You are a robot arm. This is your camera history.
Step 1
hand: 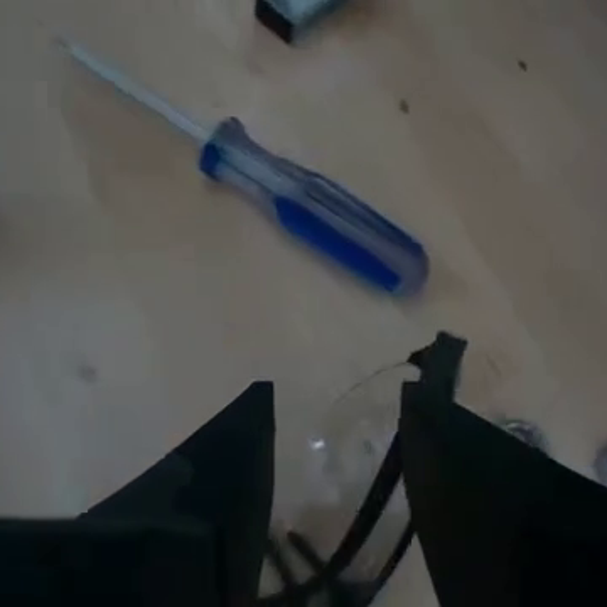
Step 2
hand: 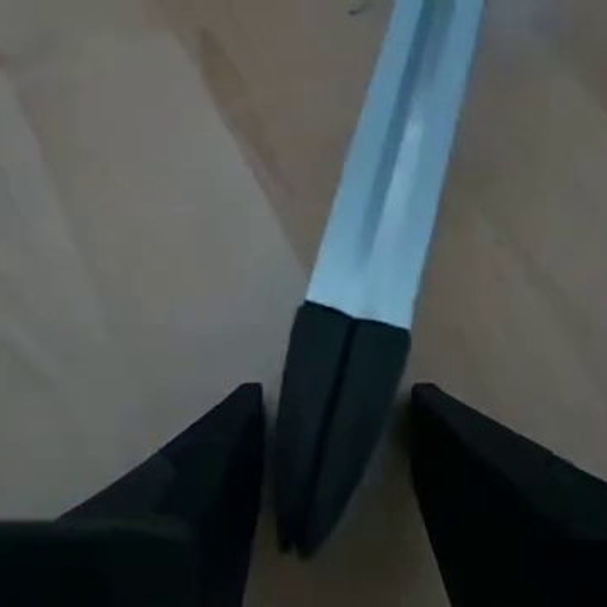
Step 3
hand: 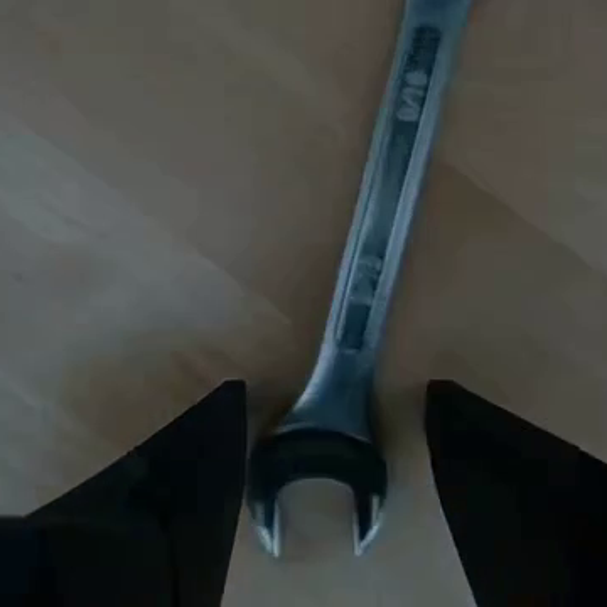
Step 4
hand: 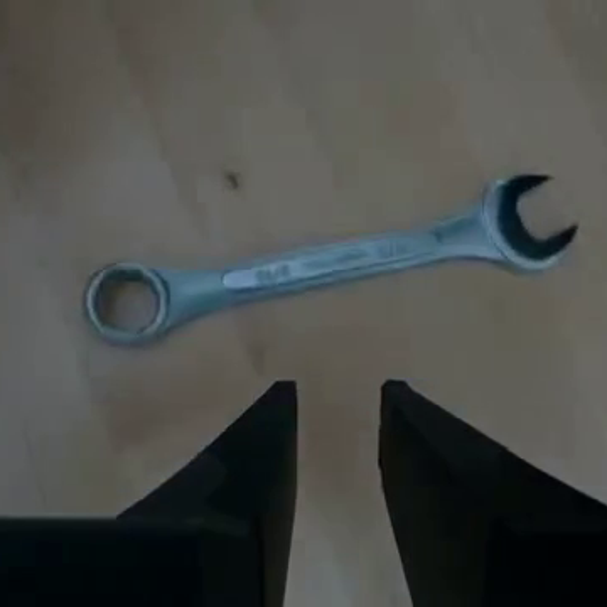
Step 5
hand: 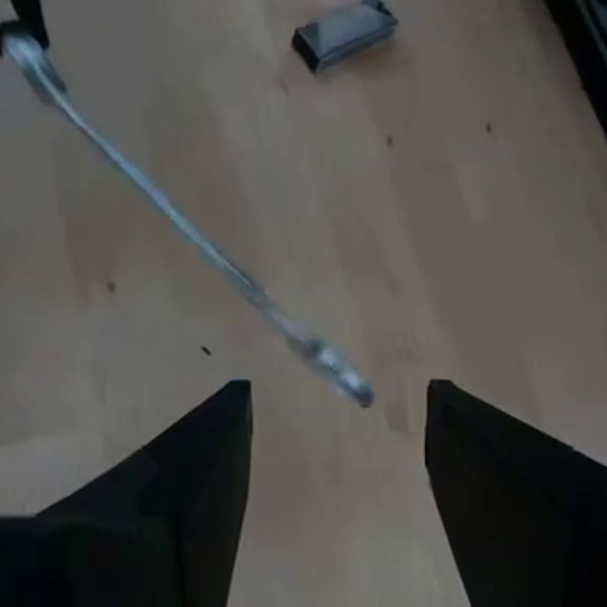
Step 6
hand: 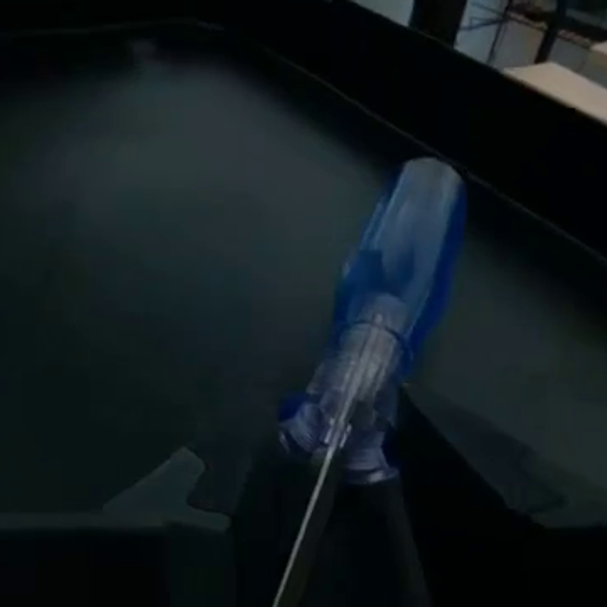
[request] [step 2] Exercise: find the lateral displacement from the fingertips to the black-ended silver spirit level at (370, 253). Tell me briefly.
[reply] Looks like 0.4 cm to the right.
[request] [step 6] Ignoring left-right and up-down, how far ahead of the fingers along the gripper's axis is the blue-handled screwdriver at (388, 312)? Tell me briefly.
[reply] Looks like 2.1 cm.
